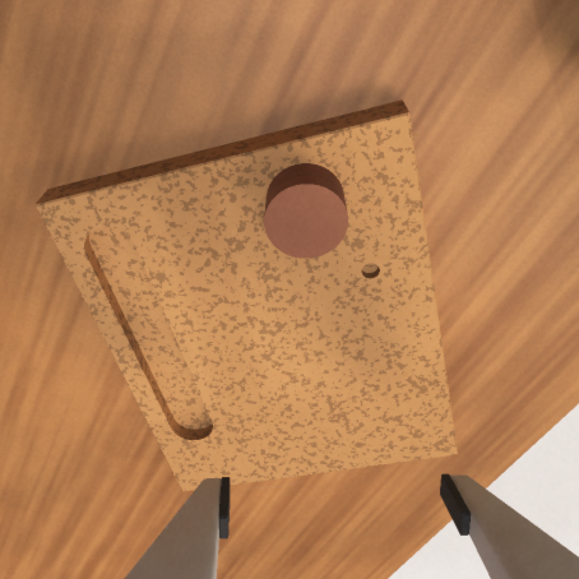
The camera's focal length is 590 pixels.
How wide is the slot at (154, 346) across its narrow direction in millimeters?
16 mm
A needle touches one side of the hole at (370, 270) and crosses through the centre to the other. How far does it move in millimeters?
5 mm
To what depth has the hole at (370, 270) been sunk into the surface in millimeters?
3 mm
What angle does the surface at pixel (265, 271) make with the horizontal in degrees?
0°
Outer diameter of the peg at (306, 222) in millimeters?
22 mm
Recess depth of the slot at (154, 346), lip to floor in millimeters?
5 mm
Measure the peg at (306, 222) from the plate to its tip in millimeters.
14 mm
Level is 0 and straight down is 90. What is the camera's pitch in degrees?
56°
